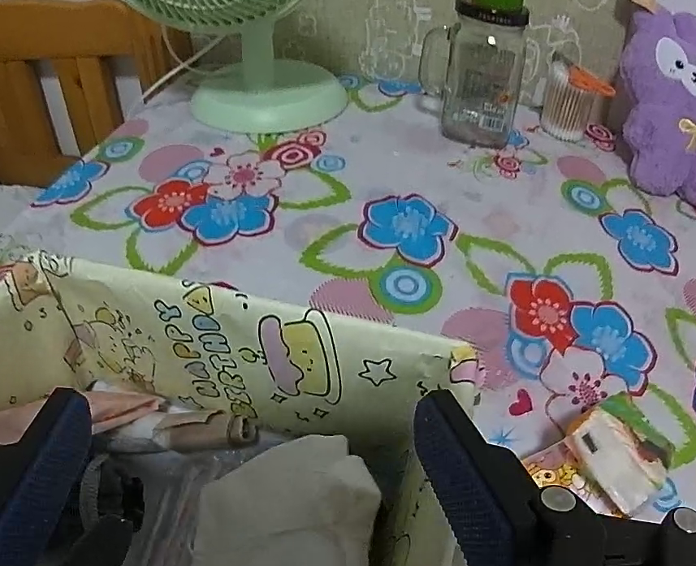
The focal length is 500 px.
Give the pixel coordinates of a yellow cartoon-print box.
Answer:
[255, 332]

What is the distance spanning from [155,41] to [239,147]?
0.261 m

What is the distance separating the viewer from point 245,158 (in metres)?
0.442

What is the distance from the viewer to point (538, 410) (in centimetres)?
27.1

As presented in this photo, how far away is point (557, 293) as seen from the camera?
340 mm

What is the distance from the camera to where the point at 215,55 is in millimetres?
606

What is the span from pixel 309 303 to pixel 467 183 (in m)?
0.200

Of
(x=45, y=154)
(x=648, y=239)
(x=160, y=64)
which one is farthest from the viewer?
(x=45, y=154)

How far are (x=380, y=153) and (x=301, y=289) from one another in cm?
19.3

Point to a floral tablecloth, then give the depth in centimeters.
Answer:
[418,228], 37.9 centimeters

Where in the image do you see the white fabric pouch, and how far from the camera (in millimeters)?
(283,560), 133 millimeters

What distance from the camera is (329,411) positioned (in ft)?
0.671

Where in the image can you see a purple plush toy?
[677,106]

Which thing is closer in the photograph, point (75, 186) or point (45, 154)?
point (75, 186)

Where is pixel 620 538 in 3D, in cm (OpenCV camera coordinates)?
(5.2, 4.5, 7.2)

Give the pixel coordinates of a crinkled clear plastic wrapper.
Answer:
(166, 527)

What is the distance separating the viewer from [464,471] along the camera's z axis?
94 mm

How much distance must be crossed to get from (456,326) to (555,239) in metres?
0.139

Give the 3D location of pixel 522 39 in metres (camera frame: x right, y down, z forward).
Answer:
(0.173, -0.222, 0.411)

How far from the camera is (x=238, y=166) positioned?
0.432 metres

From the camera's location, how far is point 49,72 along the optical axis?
0.657 metres

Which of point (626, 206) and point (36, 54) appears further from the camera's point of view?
point (36, 54)

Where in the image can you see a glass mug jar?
(482, 73)
